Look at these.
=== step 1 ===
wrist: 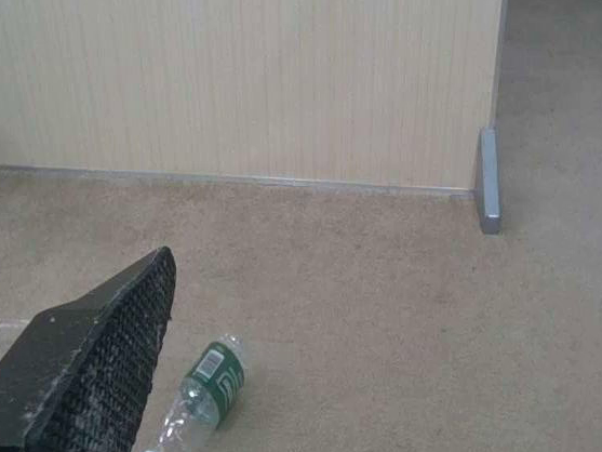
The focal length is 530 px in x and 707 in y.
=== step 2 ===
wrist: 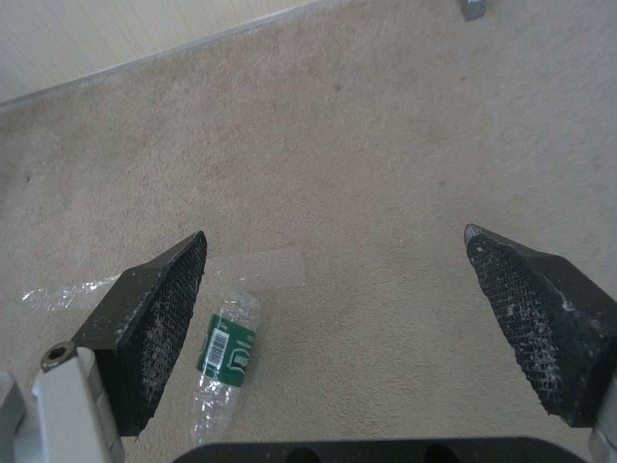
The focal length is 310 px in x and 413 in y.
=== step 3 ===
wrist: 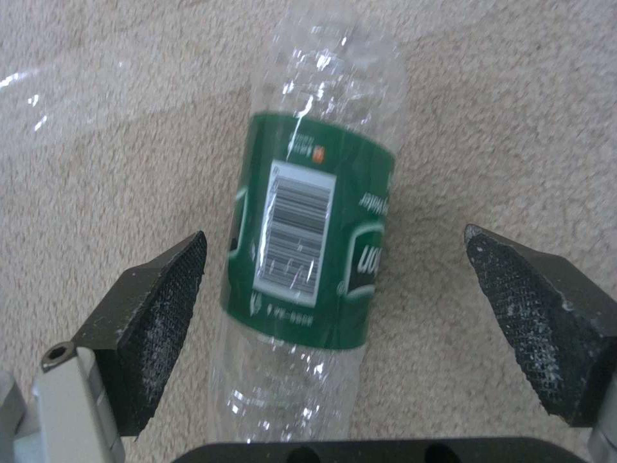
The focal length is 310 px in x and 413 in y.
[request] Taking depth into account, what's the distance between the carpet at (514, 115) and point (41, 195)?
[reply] It comes to 24.4 centimetres.
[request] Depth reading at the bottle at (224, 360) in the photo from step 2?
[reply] I'd say 36.7 centimetres.
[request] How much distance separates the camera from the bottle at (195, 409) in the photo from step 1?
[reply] Its depth is about 62.1 centimetres.
